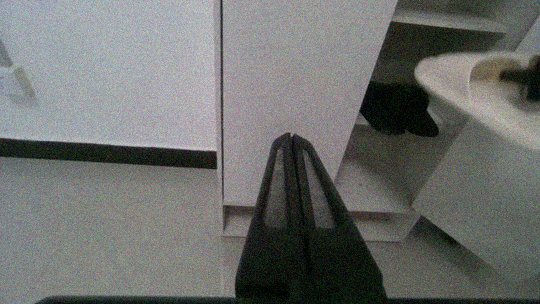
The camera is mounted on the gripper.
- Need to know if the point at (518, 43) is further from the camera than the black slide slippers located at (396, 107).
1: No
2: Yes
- 1
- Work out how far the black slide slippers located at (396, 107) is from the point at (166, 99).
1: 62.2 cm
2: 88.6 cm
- 1
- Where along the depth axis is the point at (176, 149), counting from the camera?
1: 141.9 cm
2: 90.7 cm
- 2
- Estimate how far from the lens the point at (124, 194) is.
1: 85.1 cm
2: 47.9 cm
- 1
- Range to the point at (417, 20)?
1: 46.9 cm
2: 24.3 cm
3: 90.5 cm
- 1
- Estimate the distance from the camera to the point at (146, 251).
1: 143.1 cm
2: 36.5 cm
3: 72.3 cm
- 3
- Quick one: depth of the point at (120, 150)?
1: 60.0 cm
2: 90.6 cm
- 2
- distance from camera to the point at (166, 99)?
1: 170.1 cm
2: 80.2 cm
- 2
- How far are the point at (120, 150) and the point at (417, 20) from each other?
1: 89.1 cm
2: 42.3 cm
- 1
